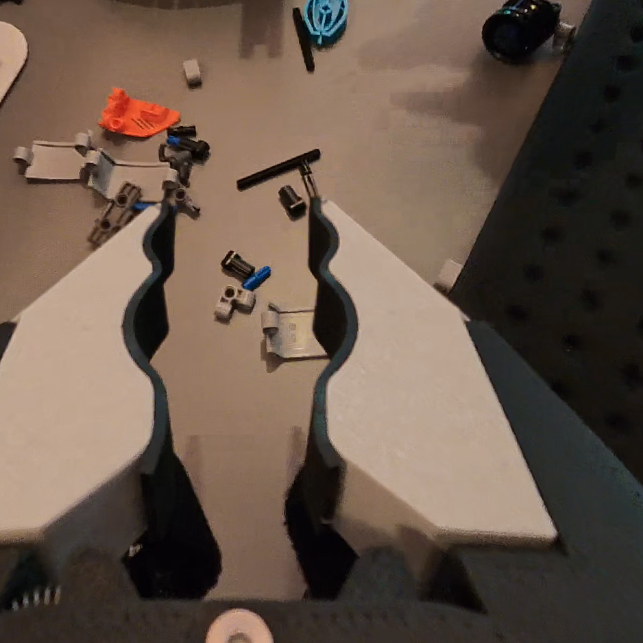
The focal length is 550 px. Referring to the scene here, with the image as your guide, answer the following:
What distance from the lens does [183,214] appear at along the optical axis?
275mm

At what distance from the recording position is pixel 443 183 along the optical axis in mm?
287

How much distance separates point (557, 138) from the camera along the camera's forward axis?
0.274m

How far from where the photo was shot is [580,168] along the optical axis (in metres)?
0.269

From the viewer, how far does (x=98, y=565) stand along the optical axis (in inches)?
2.32

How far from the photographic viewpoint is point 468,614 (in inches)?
2.26

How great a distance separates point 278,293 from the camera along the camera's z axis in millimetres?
264

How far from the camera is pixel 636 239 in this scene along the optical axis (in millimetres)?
259
